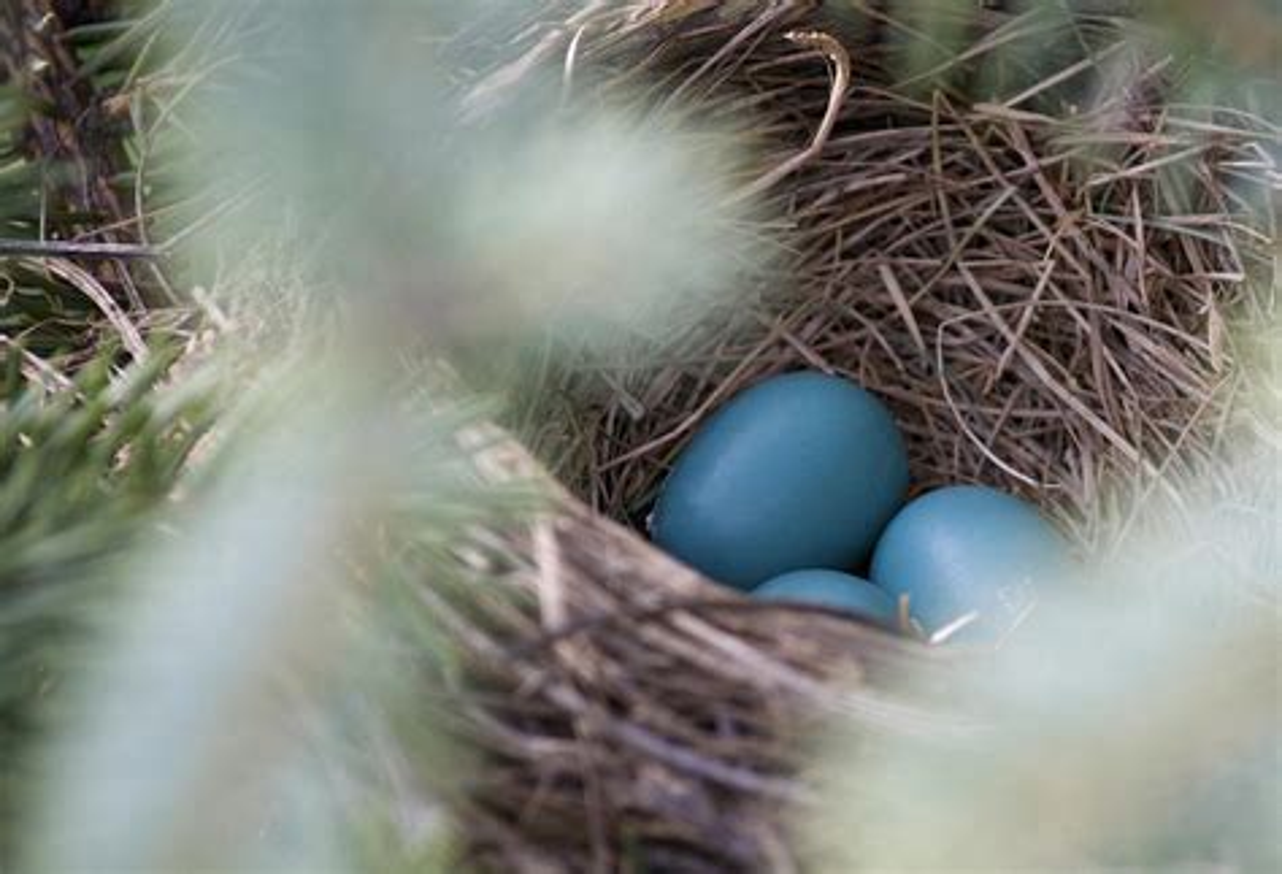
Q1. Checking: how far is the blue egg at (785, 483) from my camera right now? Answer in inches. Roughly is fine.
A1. 10

